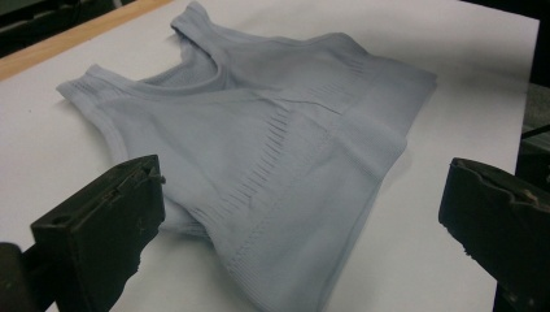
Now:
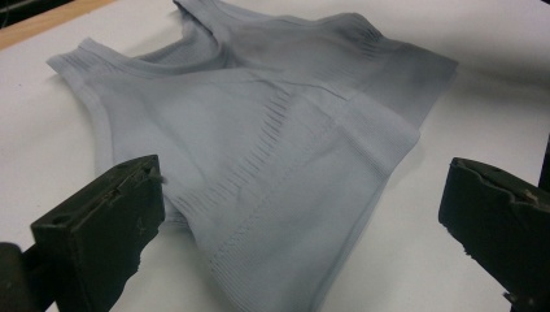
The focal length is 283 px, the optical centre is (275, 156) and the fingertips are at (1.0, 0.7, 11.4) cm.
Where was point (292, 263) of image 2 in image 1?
[301, 262]
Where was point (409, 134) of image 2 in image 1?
[397, 142]
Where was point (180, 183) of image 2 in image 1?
[196, 196]
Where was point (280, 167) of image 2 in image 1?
[285, 176]
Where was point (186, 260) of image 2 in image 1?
[202, 266]
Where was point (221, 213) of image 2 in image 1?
[235, 221]
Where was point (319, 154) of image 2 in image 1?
[319, 163]
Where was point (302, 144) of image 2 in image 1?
[303, 156]
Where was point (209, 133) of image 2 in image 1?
[217, 149]
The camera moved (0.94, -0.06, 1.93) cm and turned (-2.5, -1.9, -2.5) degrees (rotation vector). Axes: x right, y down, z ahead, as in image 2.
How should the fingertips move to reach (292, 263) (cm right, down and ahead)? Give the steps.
Same point in image 1: (301, 262)
Lens distortion: small
Corrected for the turn = (301, 262) rotated by (2.5, 1.9, 2.5) degrees = (306, 250)
Parallax in x = 306 − 292 = 14 px
Pixels from centre = 306 − 275 = 31 px
Depth = (focal length × move right − pixels from centre × move ahead) / parallax = (283 × 0.94 − 31 × 1.93) / 14 = (266.02 − 59.83) / 14 = 206.19 / 14 = 14.7 cm
Right of the camera = (x − centre x) × depth / focal length = (292 − 275) × 14.7 / 283 = 0.9 cm
Down from the camera = (y − centre y) × depth / focal length = (263 − 156) × 14.7 / 283 = 5.6 cm
From the fingertips = (right, down, depth) − fingertips = (0.9, 5.6, 14.7) − (1.0, 0.7, 11.4) = (-0.1, 4.9, 3.3) cm
Would the fingertips close on that exact spot? no
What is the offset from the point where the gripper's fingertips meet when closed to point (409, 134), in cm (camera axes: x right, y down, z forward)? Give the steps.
Same point in image 1: (397, 142)
Lens distortion: small
Corrected for the turn = (397, 142) rotated by (2.5, 1.9, 2.5) degrees = (409, 135)
Parallax in y = 135 − 134 = 1 px, too small to triangulate
Estimated depth ≈ 20.6 cm
Right of the camera = (x − centre x) × depth / focal length = (409 − 275) × 20.6 / 283 = 9.8 cm
Down from the camera = (y − centre y) × depth / focal length = (134 − 156) × 20.6 / 283 = -1.6 cm
From the fingertips = (right, down, depth) − fingertips = (9.8, -1.6, 20.6) − (1.0, 0.7, 11.4) = (8.8, -2.3, 9.2) cm
Would the fingertips close on that exact spot? no
